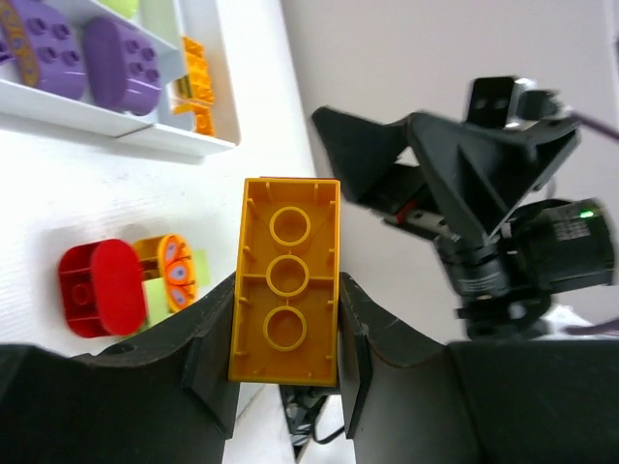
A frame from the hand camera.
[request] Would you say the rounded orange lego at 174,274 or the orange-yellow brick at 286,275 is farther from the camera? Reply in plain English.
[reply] From the camera's viewpoint, the farther of the rounded orange lego at 174,274 and the orange-yellow brick at 286,275 is the rounded orange lego.
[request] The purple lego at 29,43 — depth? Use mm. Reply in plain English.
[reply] From the lens, the purple lego at 29,43 is about 220 mm away.
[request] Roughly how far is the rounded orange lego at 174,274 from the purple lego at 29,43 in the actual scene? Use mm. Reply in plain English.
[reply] Measured in 3D, the distance from the rounded orange lego at 174,274 to the purple lego at 29,43 is 170 mm.
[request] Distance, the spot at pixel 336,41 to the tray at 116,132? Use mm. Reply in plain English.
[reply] The Euclidean distance from the spot at pixel 336,41 to the tray at 116,132 measures 598 mm.
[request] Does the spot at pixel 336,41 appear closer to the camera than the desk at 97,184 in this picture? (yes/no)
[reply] no
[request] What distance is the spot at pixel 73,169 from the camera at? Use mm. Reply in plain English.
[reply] The camera sees the spot at pixel 73,169 at a depth of 260 mm.
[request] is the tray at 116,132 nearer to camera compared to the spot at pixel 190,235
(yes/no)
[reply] yes
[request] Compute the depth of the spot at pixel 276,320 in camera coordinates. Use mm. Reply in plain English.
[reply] The spot at pixel 276,320 lies at roughly 120 mm from the camera.
